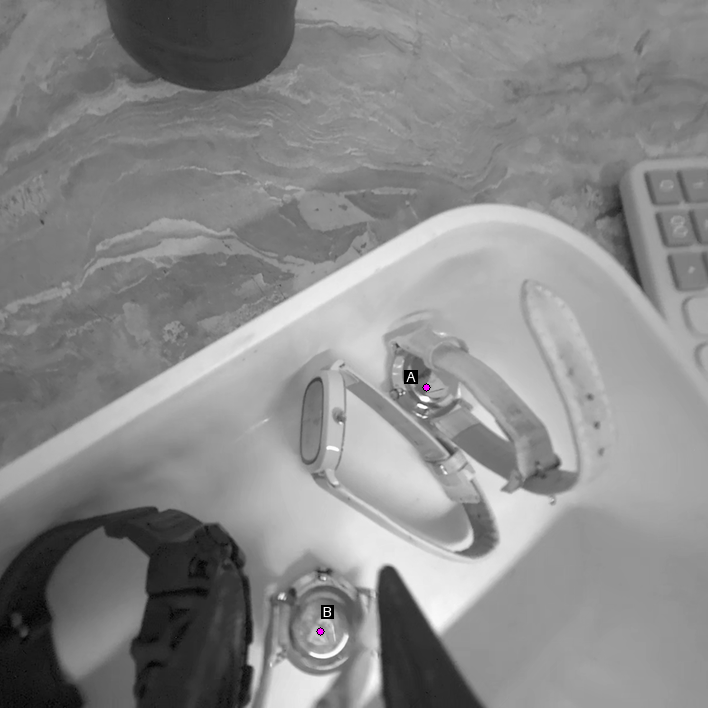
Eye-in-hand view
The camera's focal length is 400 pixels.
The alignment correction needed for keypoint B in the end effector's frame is 4 millimetres to the right and 51 millimetres down.
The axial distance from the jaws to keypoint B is 21 millimetres.
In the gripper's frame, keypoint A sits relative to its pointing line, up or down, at 8 millimetres up.
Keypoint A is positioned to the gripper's right.
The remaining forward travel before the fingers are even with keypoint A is 74 millimetres.
